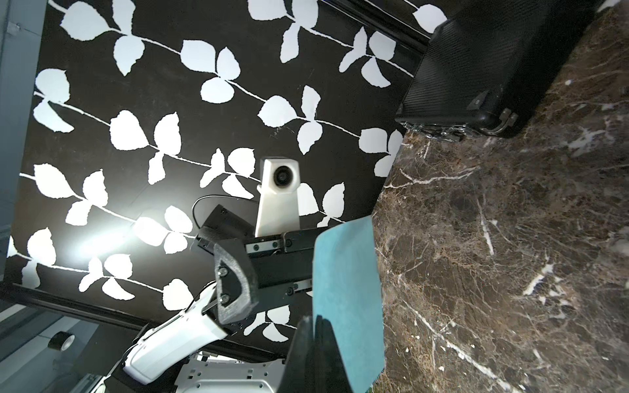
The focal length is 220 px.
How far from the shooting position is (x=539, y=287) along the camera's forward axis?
22.7cm

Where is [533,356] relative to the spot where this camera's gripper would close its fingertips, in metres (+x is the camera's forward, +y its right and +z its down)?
(0.118, 0.216, 0.089)

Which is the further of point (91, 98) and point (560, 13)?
point (91, 98)

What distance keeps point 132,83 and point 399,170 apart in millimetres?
720

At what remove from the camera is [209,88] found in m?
0.59

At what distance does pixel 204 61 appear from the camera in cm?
57.3

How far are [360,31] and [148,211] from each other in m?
0.76

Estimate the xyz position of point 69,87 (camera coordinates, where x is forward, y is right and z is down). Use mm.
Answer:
(551, -606, -268)

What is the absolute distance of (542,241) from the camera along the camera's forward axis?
237 millimetres

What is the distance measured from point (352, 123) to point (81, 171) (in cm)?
75.6

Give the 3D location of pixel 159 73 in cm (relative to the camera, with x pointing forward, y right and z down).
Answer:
(56.7, -39.3, -31.0)

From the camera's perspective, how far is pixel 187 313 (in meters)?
0.30

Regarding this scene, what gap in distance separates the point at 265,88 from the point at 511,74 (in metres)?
0.52

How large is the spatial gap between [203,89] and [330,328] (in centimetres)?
66.6

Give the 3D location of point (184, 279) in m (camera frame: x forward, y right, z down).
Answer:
(0.685, -0.395, 0.226)

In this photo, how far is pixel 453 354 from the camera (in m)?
0.29

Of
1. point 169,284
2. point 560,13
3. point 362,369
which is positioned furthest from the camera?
point 169,284

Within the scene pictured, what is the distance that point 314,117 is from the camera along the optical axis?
0.63 meters

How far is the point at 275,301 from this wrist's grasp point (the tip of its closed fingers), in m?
0.13

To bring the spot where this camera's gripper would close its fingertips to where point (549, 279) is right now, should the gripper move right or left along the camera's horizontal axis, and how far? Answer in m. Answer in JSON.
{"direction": "right", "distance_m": 0.238}

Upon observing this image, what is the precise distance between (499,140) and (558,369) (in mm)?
266

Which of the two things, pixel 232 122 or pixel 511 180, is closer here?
pixel 511 180

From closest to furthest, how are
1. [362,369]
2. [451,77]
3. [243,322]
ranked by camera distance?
[362,369] → [243,322] → [451,77]

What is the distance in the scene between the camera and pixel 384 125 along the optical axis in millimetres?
653

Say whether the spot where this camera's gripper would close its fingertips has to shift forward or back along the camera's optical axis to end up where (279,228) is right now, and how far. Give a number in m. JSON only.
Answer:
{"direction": "forward", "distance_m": 0.137}

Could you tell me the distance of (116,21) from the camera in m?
0.54

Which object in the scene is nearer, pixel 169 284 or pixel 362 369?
pixel 362 369
